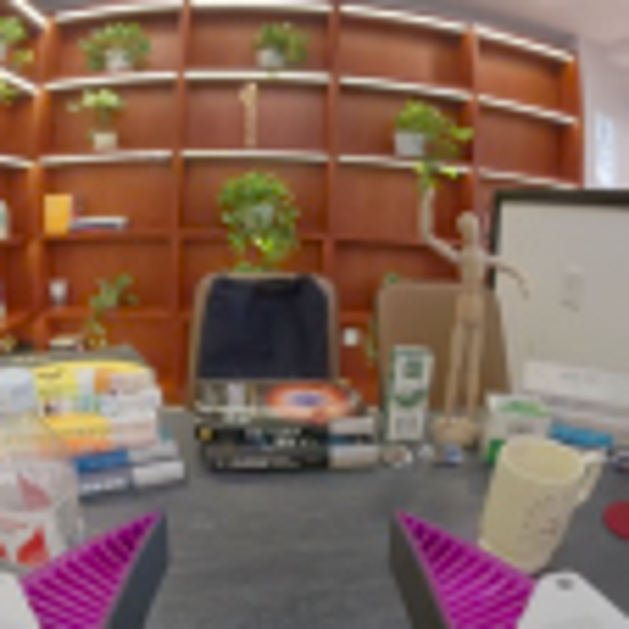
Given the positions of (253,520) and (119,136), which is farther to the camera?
(119,136)

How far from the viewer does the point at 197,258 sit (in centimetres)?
264.2

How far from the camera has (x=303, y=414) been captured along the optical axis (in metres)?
0.66

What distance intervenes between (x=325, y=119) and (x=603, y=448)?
231.5 centimetres

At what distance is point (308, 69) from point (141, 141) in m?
0.99

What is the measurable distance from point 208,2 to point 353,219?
4.770ft

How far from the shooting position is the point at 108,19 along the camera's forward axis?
88.17 inches

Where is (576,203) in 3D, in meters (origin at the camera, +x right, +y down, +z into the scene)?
(0.692, -0.293, 1.124)

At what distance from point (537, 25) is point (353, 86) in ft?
4.34

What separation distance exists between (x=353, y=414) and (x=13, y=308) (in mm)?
2568

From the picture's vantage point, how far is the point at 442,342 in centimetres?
127.9

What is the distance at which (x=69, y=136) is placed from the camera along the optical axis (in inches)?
95.01

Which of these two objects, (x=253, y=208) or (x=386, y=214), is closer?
(x=253, y=208)

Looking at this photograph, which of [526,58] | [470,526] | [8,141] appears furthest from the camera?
[526,58]

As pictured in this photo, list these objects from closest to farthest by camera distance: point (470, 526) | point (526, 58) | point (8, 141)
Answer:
point (470, 526) → point (8, 141) → point (526, 58)

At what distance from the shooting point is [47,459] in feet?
0.81

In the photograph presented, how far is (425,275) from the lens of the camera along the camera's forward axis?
275.8 cm

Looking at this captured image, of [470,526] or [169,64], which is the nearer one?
[470,526]

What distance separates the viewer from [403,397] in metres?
0.66

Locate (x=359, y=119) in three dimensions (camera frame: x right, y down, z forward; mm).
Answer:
(262, -1084, 2562)

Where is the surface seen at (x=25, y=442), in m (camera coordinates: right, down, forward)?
(-0.167, 0.074, 0.240)

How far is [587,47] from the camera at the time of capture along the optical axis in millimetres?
2393

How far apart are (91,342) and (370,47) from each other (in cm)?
231.2
